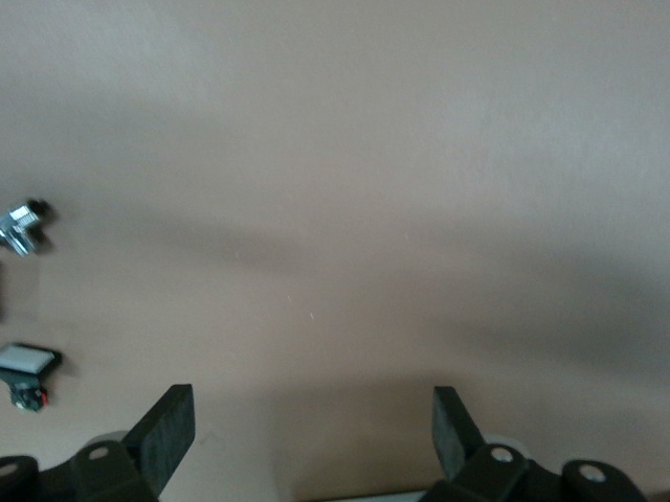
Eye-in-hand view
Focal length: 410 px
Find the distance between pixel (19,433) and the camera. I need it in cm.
around 40.7 centimeters

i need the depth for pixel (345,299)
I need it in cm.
around 36.1 centimeters

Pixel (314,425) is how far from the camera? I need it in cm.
around 40.0 centimeters

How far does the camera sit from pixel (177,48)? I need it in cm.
around 30.5 centimeters

